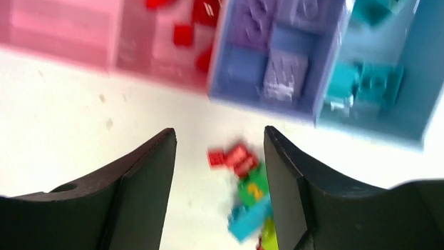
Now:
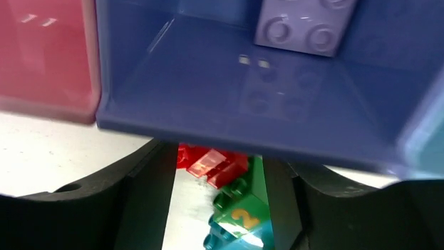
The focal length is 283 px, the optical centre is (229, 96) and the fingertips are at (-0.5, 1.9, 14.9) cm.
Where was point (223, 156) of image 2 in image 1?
[244, 154]
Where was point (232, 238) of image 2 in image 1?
[247, 210]
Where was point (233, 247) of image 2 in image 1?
[247, 217]
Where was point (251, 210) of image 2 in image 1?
[259, 186]
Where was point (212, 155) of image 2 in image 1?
[238, 154]
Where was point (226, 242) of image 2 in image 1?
[243, 213]
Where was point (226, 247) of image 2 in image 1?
[243, 218]
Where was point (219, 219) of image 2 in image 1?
[241, 192]
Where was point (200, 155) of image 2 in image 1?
[231, 154]
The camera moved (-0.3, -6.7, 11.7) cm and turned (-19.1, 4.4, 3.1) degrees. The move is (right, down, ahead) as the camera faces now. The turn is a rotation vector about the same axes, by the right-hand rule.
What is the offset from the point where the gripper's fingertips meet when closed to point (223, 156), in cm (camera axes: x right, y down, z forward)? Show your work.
Same point in image 1: (244, 154)
Lens distortion: small
Corrected for the turn = (244, 154) rotated by (19.1, -4.4, -3.1) degrees = (223, 58)
Disparity in y = 58 − 156 = -98 px
Pixels from centre = 58 − 96 = -38 px
Depth = (focal length × move down − pixels from centre × move ahead) ÷ disparity = (283 × (-6.7) − (-38) × 11.7) ÷ (-98) = (-1896.1 − (-444.6)) ÷ (-98) = -1451.5 ÷ (-98) = 14.8 cm
Right of the camera = (x − centre x) × depth ÷ focal length = (223 − 229) × 14.8 ÷ 283 = -0.3 cm
Down from the camera = (y − centre y) × depth ÷ focal length = (156 − 96) × 14.8 ÷ 283 = 3.1 cm
From the fingertips = (right, down, depth) − fingertips = (-0.3, 3.1, 14.8) − (-0.5, 1.9, 14.9) = (0.2, 1.2, -0.1) cm
Between the fingers? yes
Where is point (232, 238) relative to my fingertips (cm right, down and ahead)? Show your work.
Same point in image 1: (247, 210)
Lens distortion: small
Corrected for the turn = (247, 210) rotated by (19.1, -4.4, -3.1) degrees = (228, 109)
Disparity in y = 109 − 238 = -129 px
Pixels from centre = 109 − 96 = 13 px
Depth = (focal length × move down − pixels from centre × move ahead) ÷ disparity = (283 × (-6.7) − 13 × 11.7) ÷ (-129) = (-1896.1 − 152.1) ÷ (-129) = -2048.2 ÷ (-129) = 15.9 cm
Right of the camera = (x − centre x) × depth ÷ focal length = (232 − 229) × 15.9 ÷ 283 = 0.2 cm
Down from the camera = (y − centre y) × depth ÷ focal length = (238 − 96) × 15.9 ÷ 283 = 8.0 cm
From the fingertips = (right, down, depth) − fingertips = (0.2, 8.0, 15.9) − (-0.5, 1.9, 14.9) = (0.7, 6.1, 1.0) cm
Between the fingers? no
